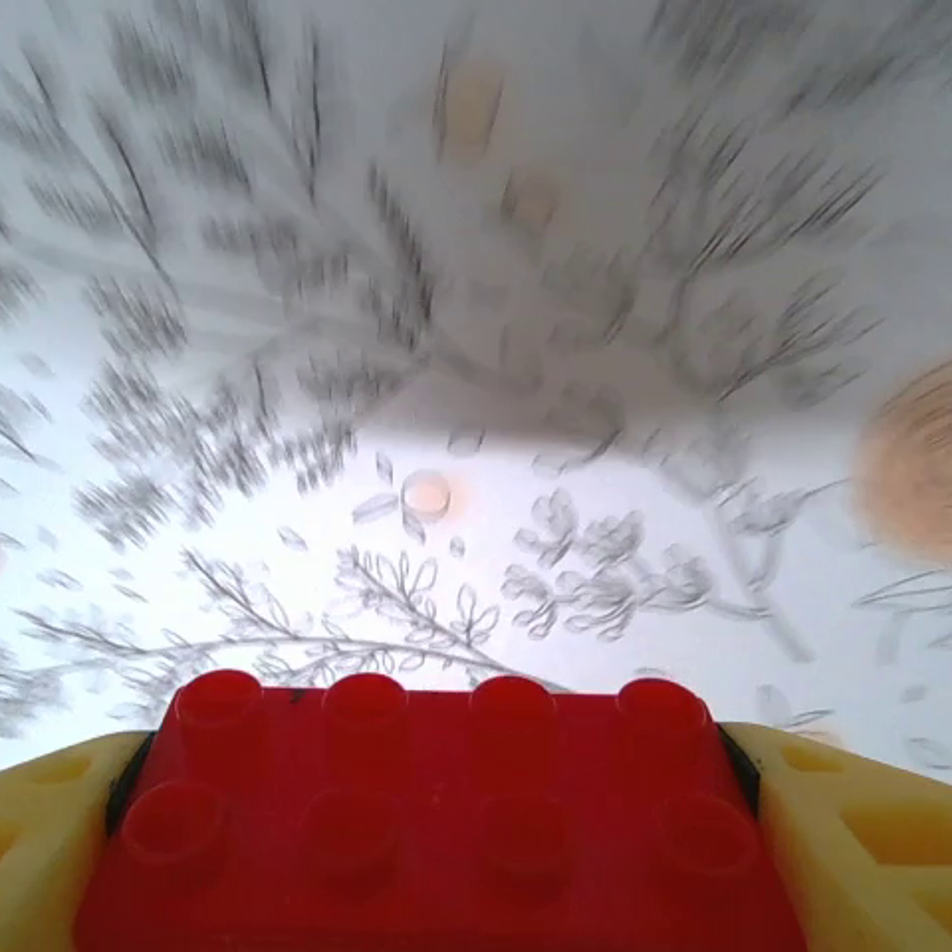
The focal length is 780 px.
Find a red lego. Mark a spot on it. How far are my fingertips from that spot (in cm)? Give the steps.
Where the fingertips would meet: pixel (432, 770), depth ≈ 9.3 cm
Red lego: pixel (365, 814), depth ≈ 7.3 cm
Forward = object depth - fingertip depth = 7.3 - 9.3 = -2.0 cm
Right of the fingertips ≈ -0.7 cm
Down from the fingertips ≈ -0.4 cm
Total distance = √(forward² + right² + down²) = √((-2.0)² + (-0.7)² + (-0.4)²) = 2.2 cm
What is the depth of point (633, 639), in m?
0.152
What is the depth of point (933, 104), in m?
0.118
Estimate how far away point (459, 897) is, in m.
0.068
